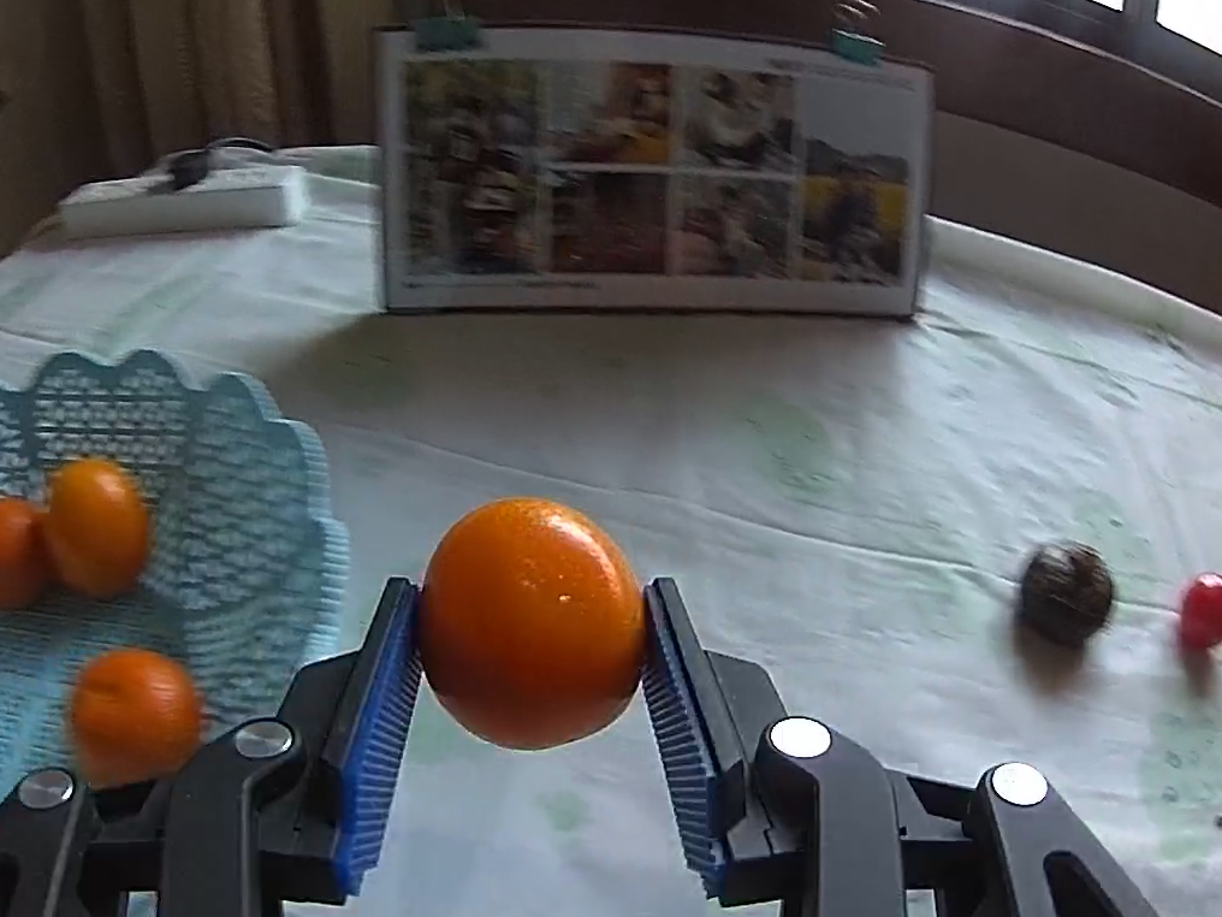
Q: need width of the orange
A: Roughly 1.3 inches.
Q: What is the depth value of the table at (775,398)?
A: Roughly 12.3 inches.
